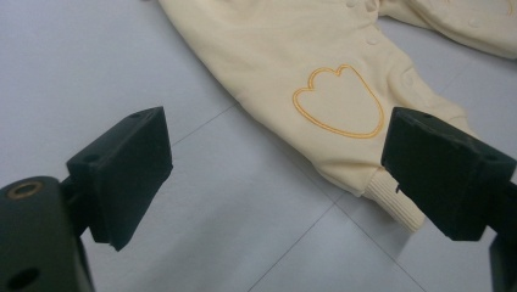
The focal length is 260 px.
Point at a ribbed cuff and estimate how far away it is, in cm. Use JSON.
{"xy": [390, 197], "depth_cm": 13.5}
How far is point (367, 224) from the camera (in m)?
0.149
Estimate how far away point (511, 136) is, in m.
0.185
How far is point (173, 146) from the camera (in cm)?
16.5
